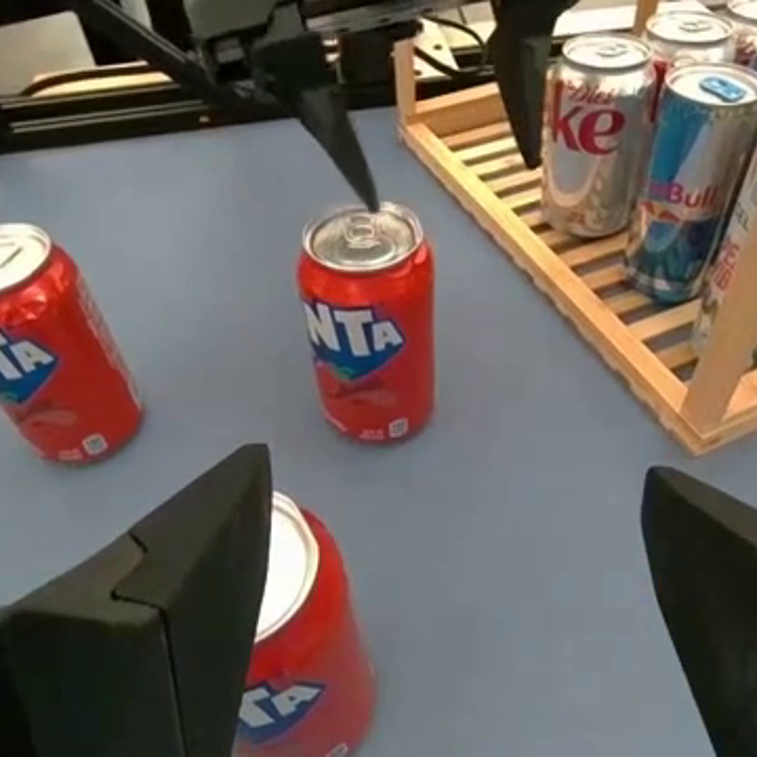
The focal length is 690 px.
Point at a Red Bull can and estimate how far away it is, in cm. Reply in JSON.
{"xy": [711, 106], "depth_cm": 34.8}
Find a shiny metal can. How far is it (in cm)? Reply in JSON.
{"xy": [600, 129], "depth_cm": 42.4}
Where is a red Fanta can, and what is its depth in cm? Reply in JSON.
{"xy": [305, 713], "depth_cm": 21.8}
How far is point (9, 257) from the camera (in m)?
0.311
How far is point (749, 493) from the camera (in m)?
0.348
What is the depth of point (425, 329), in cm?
33.3
